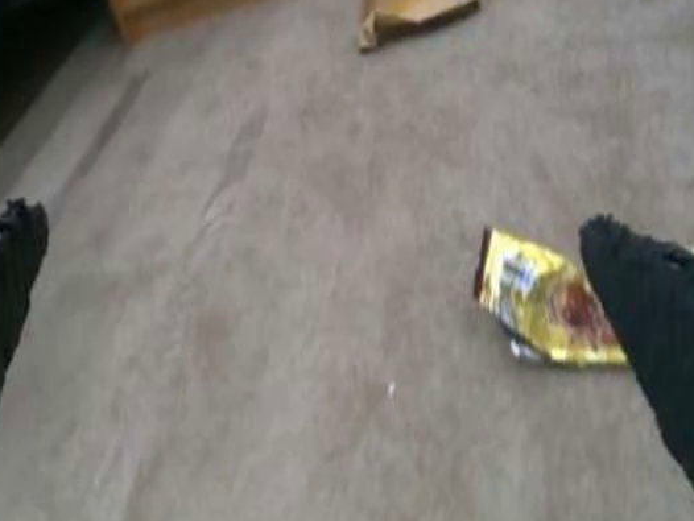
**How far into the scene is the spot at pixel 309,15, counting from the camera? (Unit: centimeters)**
112.5 cm

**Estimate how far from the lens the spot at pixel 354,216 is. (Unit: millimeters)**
735 mm

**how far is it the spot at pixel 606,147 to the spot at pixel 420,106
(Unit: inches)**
9.3 in

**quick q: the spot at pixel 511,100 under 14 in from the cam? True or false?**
False

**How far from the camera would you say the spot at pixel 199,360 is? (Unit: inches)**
26.2 in

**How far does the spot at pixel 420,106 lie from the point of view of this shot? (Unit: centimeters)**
83.3 cm

